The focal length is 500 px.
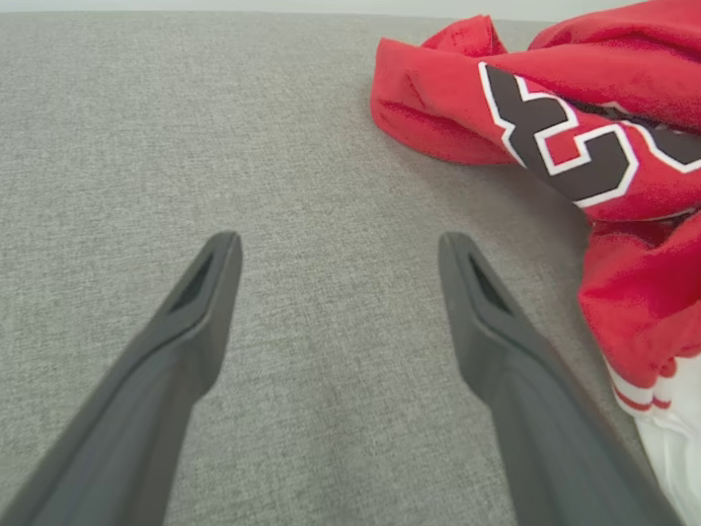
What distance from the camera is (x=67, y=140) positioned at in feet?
0.666

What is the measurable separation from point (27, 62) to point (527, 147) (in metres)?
0.247

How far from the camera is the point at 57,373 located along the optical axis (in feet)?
0.468

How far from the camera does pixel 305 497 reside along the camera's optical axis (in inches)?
5.55

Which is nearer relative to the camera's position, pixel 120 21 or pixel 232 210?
pixel 232 210

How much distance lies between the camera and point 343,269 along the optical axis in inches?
7.52

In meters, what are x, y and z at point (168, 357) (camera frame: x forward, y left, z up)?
(0.076, 0.028, -0.014)

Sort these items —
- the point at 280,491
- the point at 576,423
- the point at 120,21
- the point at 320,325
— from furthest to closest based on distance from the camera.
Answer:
the point at 120,21 → the point at 320,325 → the point at 280,491 → the point at 576,423

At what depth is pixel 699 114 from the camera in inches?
6.71

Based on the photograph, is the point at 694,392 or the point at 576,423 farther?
the point at 694,392

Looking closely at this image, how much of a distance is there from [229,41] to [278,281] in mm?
190

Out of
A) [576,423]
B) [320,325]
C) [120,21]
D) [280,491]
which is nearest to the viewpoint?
[576,423]

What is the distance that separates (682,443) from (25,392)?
21.0cm

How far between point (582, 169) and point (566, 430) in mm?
137

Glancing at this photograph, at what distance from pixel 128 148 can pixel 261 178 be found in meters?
0.060

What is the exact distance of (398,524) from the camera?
142 millimetres

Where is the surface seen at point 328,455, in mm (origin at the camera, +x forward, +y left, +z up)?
(149, 6, -56)

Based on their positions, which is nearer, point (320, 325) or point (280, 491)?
point (280, 491)

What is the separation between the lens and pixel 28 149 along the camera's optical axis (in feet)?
0.640

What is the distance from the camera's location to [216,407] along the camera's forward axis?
14.9 centimetres

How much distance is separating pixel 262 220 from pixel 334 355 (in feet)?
0.209

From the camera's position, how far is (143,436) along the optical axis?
0.067 m

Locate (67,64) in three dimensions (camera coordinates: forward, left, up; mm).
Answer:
(244, 149, 104)
